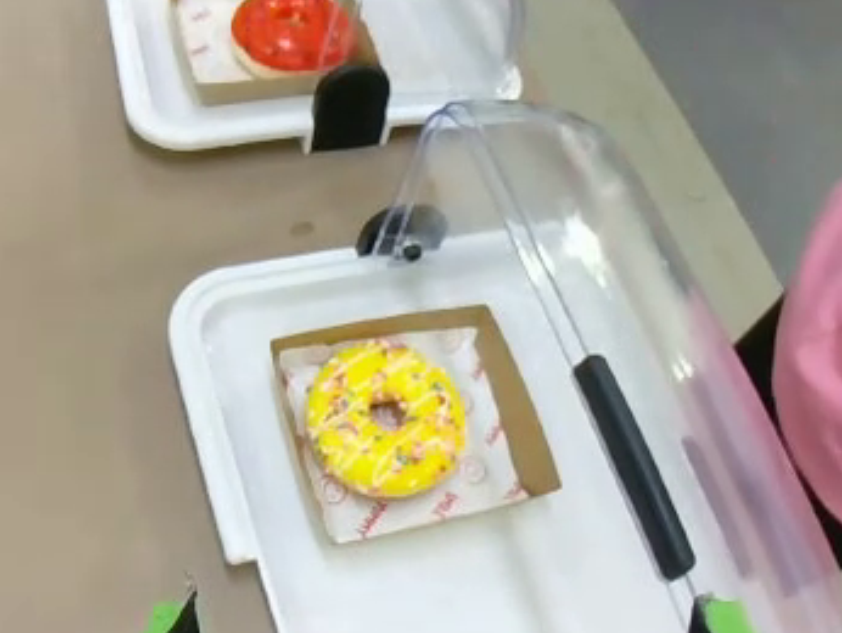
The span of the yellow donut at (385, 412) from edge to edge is 90mm.
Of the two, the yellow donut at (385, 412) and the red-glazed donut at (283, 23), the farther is the red-glazed donut.
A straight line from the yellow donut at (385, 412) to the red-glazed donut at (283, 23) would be 331mm long.
